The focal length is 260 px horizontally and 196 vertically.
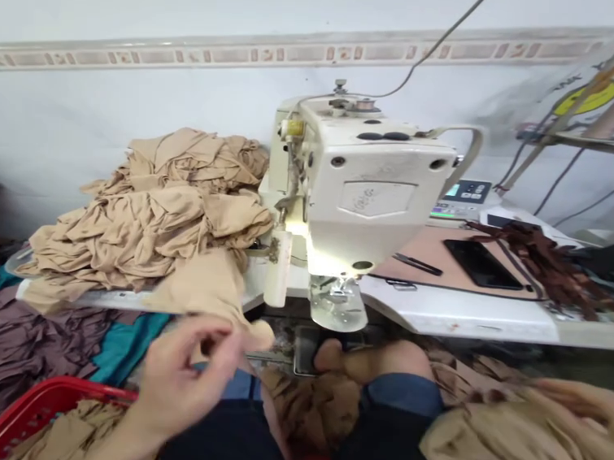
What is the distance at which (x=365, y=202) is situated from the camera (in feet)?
0.65

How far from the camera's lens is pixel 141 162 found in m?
0.69

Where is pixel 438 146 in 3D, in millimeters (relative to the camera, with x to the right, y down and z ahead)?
(81, -71, 172)

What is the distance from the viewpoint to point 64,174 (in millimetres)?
1065

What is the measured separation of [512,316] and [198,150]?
88.4 cm

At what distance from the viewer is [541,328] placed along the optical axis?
0.56 meters

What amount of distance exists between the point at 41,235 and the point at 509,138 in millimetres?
1408

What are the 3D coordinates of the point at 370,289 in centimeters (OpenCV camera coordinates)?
(12.3, 15.9, 57.1)

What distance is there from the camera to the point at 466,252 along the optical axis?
112.9cm

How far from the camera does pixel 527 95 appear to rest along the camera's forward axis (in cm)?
81.7

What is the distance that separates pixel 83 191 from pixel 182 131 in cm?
44.5

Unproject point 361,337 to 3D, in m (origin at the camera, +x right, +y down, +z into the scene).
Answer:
(0.230, 0.647, 1.285)

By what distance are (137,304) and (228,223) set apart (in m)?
0.28

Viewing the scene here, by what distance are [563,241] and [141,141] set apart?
1.33 metres

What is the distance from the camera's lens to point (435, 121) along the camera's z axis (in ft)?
2.69

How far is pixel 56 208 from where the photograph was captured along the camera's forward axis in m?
1.26

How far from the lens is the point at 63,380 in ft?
2.36
